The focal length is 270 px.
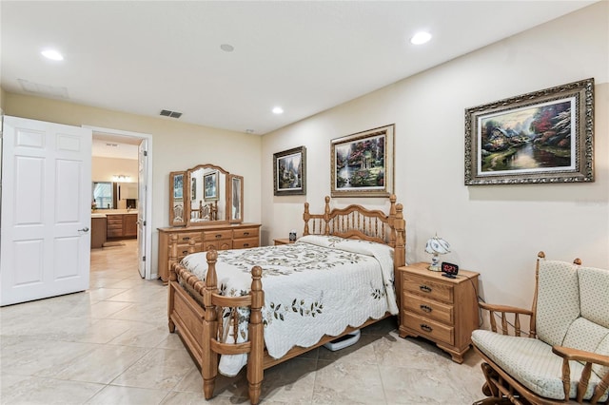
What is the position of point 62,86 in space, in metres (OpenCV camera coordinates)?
(-3.09, -1.49, 3.45)

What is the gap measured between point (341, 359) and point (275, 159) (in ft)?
13.0

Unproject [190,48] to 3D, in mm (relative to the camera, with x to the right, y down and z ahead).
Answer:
(-1085, -1476, 2584)

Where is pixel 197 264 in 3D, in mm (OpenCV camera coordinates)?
(-1004, 584, 2539)

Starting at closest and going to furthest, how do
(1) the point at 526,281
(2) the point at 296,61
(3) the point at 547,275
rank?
1. (3) the point at 547,275
2. (1) the point at 526,281
3. (2) the point at 296,61

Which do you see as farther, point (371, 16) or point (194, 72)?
point (194, 72)

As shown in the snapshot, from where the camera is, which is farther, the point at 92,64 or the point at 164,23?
the point at 92,64

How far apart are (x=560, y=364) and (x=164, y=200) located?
5293 mm

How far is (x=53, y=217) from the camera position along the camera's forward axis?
3.73m

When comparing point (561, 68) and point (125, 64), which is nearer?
point (561, 68)

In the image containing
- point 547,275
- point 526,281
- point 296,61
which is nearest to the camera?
point 547,275

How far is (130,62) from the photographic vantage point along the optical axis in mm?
2848

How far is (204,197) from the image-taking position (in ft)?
17.0

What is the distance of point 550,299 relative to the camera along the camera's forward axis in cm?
191

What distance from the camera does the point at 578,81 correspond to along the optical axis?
205cm

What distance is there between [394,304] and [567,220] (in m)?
1.60

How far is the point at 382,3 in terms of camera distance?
201cm

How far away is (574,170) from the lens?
6.72ft

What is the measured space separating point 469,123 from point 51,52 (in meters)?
4.17

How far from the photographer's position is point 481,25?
2.24 metres

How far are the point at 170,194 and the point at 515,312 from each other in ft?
16.3

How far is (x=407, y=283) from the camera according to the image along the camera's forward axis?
108 inches

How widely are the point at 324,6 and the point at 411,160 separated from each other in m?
1.87
